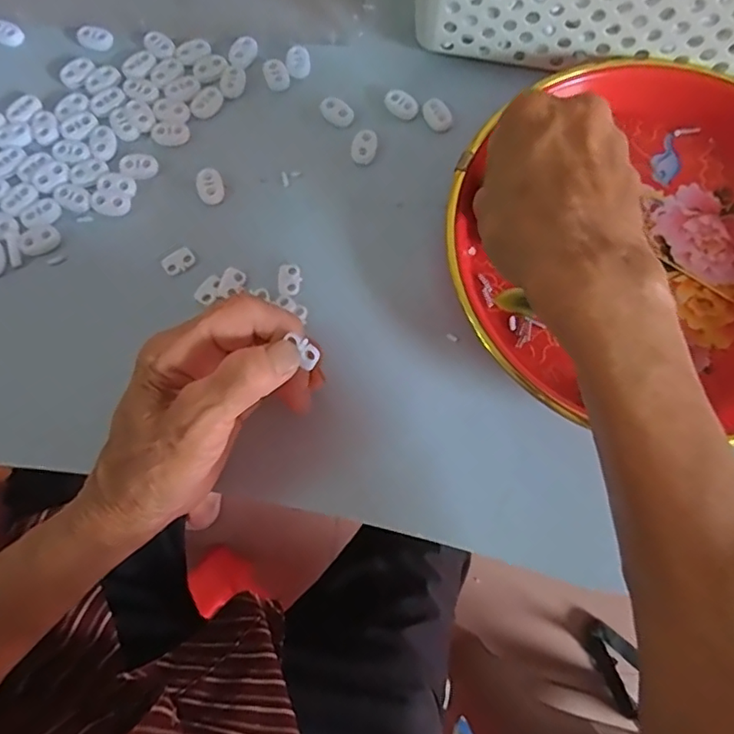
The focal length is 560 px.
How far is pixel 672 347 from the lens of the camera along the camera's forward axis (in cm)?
20.6

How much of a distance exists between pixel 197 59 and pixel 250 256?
0.138m

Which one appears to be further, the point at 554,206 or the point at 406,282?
the point at 406,282

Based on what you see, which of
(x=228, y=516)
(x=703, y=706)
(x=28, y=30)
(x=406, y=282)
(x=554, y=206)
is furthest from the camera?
(x=228, y=516)

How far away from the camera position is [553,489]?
286 millimetres

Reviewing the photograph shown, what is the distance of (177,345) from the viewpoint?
0.245 m

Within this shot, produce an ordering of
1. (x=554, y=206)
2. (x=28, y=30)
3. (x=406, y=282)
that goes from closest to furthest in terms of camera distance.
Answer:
(x=554, y=206) < (x=406, y=282) < (x=28, y=30)

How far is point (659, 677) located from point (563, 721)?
1.928ft

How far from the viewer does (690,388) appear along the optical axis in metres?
0.201

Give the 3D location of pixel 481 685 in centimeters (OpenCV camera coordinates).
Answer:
(16.3, 45.6, 80.6)

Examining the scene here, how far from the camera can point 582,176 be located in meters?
0.225

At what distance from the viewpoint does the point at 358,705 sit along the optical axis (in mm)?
436

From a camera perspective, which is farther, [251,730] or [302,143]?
[251,730]

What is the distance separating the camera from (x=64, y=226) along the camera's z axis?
12.95 inches

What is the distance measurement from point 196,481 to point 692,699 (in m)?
0.196

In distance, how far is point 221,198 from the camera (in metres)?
0.333

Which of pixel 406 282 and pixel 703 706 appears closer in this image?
pixel 703 706

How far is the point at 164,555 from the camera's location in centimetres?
46.9

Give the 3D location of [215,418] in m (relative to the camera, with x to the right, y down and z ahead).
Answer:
(-0.062, 0.021, 0.231)

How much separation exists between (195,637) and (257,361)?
302mm

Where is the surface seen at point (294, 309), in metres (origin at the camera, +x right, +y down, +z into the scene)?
(-0.041, -0.033, 0.316)

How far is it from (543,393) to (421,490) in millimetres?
84

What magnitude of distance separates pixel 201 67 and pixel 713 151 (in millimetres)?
318
